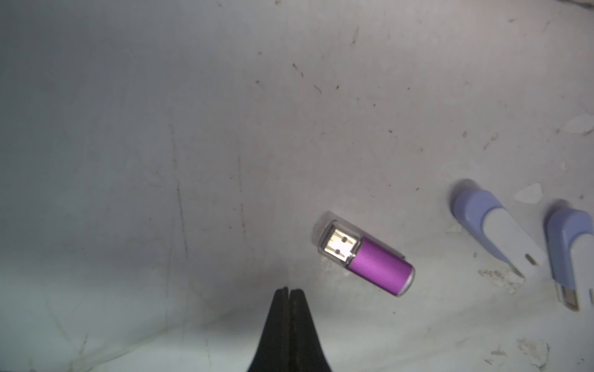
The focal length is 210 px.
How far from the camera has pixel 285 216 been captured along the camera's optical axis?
0.099m

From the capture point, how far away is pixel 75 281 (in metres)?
0.093

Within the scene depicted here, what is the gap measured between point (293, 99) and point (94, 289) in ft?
0.395

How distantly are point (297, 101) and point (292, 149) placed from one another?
2.0 cm

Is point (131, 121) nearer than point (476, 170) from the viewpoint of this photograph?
Yes

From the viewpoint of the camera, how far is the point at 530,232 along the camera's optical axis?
116mm

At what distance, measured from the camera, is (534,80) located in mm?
104

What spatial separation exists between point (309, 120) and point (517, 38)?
0.352ft

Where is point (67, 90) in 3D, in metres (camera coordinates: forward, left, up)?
(0.083, 0.089, 0.035)

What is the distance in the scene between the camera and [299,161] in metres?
0.097

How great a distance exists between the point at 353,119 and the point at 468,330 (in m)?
0.133

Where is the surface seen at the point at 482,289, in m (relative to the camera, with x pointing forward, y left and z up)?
(0.118, -0.108, -0.056)

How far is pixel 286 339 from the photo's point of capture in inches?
2.65

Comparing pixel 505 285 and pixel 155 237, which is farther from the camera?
pixel 505 285

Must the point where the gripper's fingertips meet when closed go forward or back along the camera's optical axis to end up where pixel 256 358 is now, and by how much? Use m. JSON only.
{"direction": "back", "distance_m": 0.035}

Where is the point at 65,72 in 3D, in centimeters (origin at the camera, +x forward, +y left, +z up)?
(8.2, 8.9, 4.1)

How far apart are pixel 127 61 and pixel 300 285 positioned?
11.9 cm

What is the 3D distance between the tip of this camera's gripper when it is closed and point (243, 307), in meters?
0.027

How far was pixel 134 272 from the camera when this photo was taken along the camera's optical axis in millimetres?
95

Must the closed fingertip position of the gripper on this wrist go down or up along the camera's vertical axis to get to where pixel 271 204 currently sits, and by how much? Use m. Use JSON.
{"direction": "up", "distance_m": 0.041}

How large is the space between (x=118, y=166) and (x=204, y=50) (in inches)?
2.30

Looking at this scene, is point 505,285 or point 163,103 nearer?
point 163,103

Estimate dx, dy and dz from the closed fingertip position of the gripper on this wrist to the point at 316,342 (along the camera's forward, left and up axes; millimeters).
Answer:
(-30, -8, 4)

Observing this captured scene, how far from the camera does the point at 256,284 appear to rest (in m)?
0.103

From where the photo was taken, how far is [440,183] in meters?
0.106
